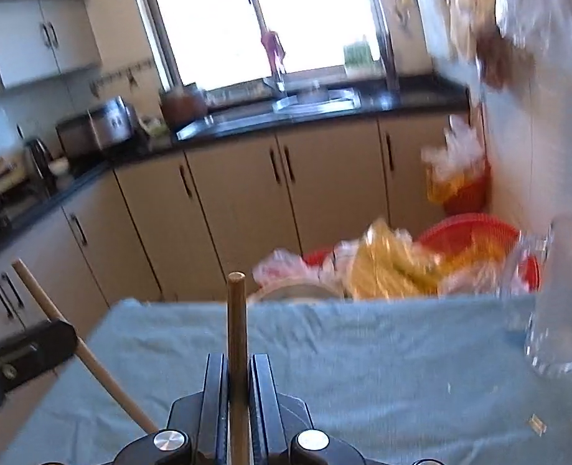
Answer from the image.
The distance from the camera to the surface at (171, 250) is 66.1in.
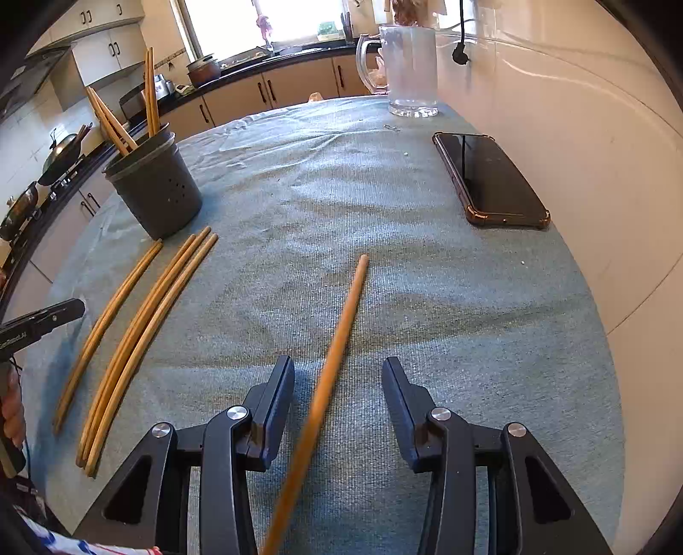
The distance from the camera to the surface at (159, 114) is 40.5in.
